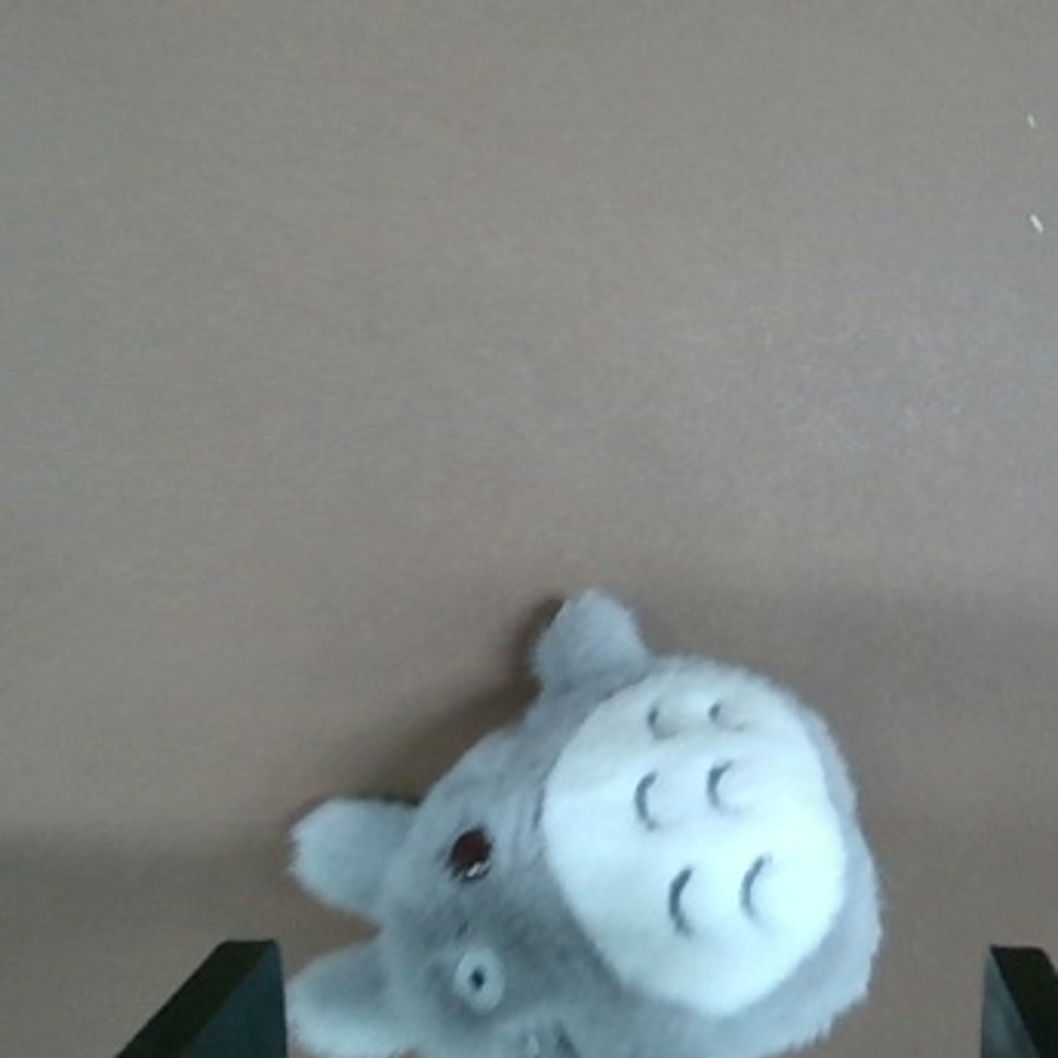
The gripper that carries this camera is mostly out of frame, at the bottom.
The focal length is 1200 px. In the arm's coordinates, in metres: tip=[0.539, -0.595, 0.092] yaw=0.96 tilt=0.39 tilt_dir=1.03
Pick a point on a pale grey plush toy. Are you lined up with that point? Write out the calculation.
Pale grey plush toy: pixel (619, 911)
Going straight down, the gripper lands at: (594, 966)
Gap right in the image: about 0.004 m
Gap up in the image: about 0.008 m
Image right, in the arm's axes = (cos(yaw), sin(yaw)) = (cos(0.96), sin(0.96)) = (0.574, 0.819)
Image up, in the arm's axes = (-sin(yaw), cos(yaw)) = (-0.819, 0.574)
Move = gap right * image right + gap up * image up = 0.004 * (0.574, 0.819) + 0.008 * (-0.819, 0.574) = (-0.004, 0.008) m
Goal = tip + move = (0.539, -0.595) + (-0.004, 0.008) = (0.535, -0.587) m
Length of the move = sqrt((-0.004)^2 + 0.008^2) = 0.009 m
Lined up (within 0.02 m)? 0.009 < 0.02, so yes
